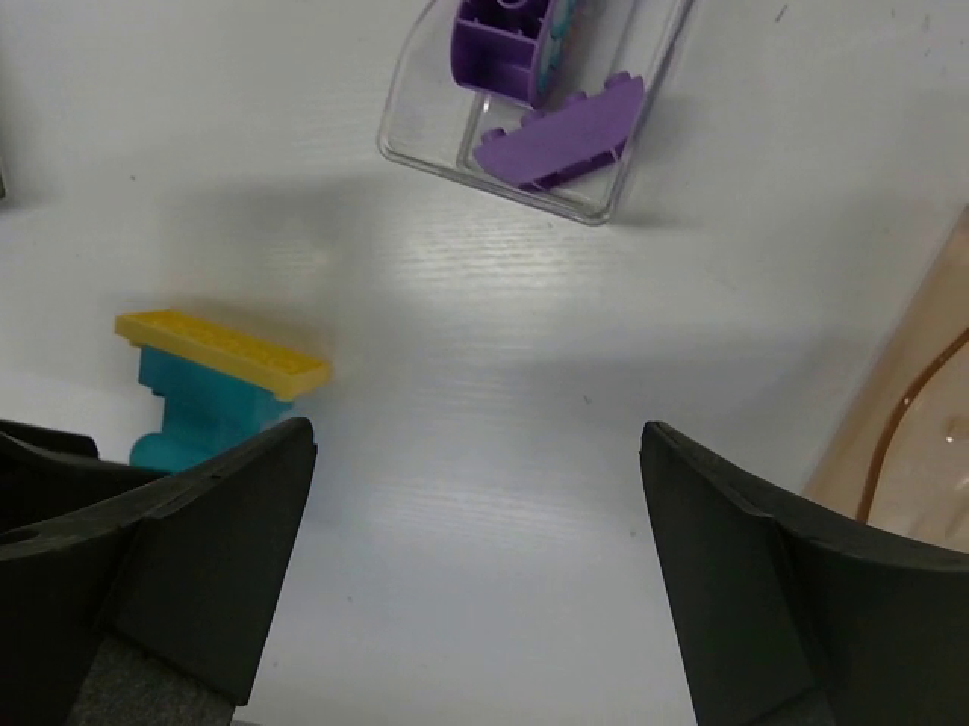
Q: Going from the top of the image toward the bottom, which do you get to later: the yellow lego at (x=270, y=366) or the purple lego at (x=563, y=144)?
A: the yellow lego
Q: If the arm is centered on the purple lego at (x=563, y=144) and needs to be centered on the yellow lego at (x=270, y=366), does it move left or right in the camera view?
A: left
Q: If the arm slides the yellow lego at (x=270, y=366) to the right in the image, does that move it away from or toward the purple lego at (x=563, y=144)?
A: toward
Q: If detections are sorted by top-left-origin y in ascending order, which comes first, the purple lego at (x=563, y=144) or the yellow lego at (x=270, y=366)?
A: the purple lego
